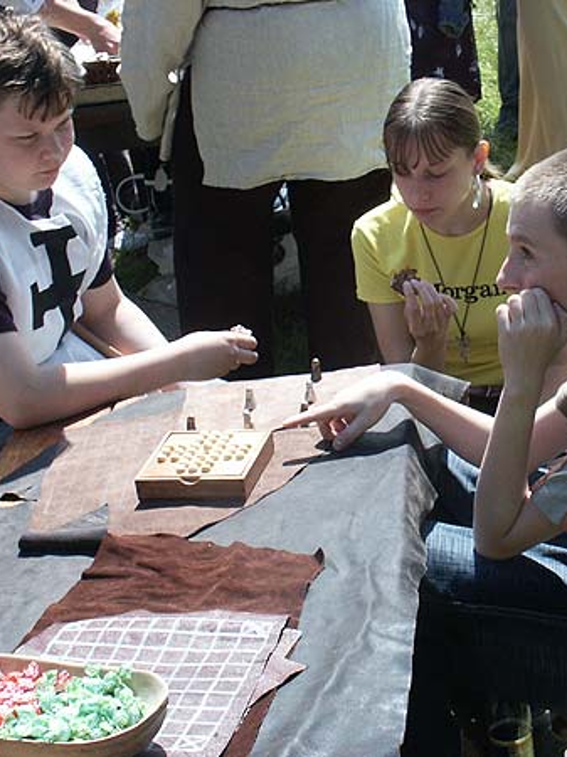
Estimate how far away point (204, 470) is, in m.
2.210
